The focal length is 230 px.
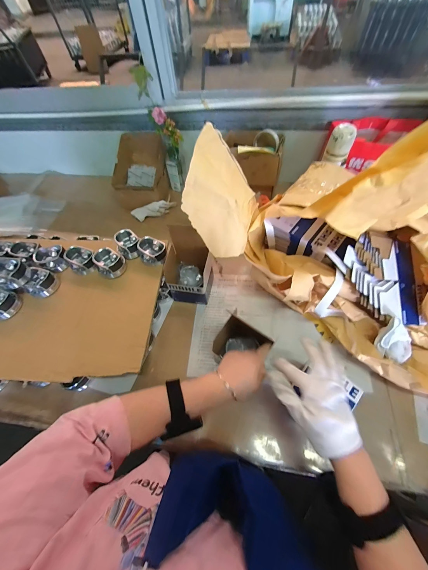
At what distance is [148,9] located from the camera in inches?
21.80

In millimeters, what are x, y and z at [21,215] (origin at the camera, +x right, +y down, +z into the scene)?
(-689, -248, 811)

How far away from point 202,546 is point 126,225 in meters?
0.801

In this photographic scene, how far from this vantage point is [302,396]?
328mm

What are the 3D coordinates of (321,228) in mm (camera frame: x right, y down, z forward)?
(274, -144, 581)

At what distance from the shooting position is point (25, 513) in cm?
17.5

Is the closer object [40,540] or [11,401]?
[40,540]

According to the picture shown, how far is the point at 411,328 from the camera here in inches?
19.89

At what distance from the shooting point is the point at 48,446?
242mm

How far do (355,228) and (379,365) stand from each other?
28.6 centimetres

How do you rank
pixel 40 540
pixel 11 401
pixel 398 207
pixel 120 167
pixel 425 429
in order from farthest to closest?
pixel 120 167 → pixel 11 401 → pixel 425 429 → pixel 398 207 → pixel 40 540

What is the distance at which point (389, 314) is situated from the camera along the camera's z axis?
46.1cm

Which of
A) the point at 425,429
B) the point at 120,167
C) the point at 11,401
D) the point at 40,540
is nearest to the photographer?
the point at 40,540

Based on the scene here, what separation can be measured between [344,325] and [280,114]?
0.671 metres

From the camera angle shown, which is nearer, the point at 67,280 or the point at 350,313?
the point at 350,313

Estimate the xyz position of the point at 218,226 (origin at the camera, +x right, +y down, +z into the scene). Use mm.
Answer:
(8, -114, 440)

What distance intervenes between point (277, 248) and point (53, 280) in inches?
24.03

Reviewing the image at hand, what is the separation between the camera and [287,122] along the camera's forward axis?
0.722 meters

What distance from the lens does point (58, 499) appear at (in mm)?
197

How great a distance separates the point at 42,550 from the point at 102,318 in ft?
1.397

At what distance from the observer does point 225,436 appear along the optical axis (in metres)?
0.472

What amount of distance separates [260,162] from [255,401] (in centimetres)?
63.9

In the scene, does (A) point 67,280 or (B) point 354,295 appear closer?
(B) point 354,295
